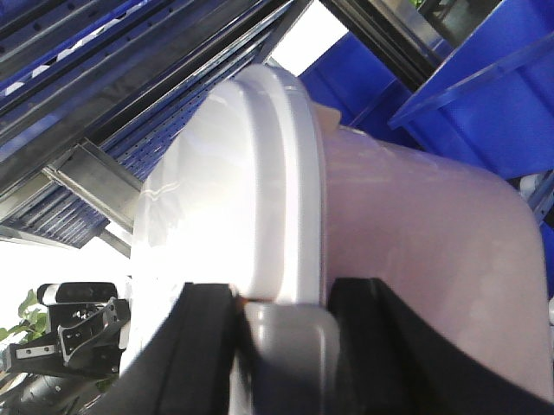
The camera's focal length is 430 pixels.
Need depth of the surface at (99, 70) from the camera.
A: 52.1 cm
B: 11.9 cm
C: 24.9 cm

A: 52.1 cm

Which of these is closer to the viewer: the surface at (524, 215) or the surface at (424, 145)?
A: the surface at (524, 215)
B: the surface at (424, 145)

A: the surface at (524, 215)

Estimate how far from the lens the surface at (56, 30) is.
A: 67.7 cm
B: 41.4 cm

B: 41.4 cm

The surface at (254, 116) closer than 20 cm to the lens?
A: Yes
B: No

A: Yes

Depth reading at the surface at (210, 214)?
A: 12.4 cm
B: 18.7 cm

A: 12.4 cm

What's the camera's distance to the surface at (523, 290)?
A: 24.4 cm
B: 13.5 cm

B: 13.5 cm

